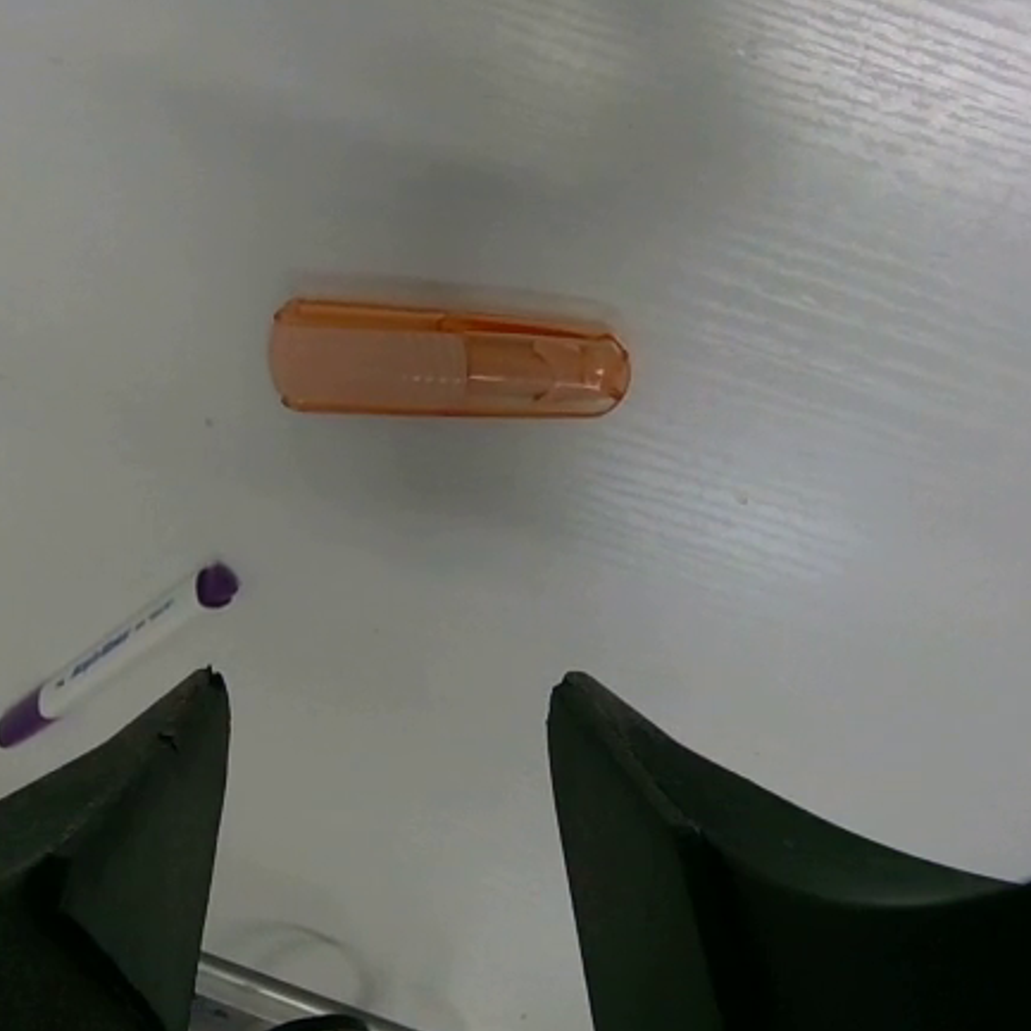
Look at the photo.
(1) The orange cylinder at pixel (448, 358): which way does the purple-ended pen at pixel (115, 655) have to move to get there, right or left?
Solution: right
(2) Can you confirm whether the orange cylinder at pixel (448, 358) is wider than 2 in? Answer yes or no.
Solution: No.
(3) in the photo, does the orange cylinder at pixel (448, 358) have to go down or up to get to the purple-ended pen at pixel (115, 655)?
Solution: down
